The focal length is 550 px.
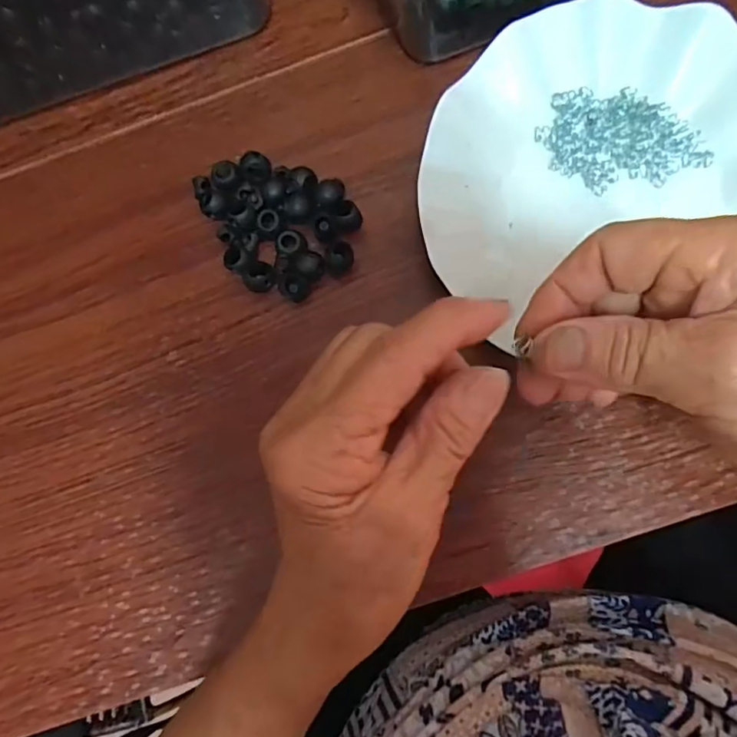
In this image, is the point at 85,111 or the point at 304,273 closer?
the point at 304,273

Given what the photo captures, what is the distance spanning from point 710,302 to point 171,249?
244 mm

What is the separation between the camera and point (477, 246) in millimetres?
268

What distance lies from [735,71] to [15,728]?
468 millimetres

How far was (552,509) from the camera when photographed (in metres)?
0.265

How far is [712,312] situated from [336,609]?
144 mm

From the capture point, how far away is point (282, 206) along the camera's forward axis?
0.279m

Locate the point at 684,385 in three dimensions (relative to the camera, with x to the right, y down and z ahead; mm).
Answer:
(91, 5, 158)

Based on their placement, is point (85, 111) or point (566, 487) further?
point (85, 111)

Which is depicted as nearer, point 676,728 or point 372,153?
point 676,728

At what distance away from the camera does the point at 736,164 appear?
0.261 metres

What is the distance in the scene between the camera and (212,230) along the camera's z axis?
0.286 m

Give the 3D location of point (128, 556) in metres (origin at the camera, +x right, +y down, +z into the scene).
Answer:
(-0.120, 0.094, 0.274)

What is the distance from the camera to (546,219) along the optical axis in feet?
0.903

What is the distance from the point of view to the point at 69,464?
11.05 inches

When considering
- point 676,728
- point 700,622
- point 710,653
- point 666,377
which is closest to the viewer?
point 666,377

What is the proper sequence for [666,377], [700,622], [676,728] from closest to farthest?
[666,377], [676,728], [700,622]

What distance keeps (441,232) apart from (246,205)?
0.101 metres

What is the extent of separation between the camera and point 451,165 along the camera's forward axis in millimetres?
270

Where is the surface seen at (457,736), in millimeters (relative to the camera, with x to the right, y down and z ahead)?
(42, 172, 257)

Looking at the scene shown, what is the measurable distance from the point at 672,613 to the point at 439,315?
248 mm

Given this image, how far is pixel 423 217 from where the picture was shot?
10.22 inches

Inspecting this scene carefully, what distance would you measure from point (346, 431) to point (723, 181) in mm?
232
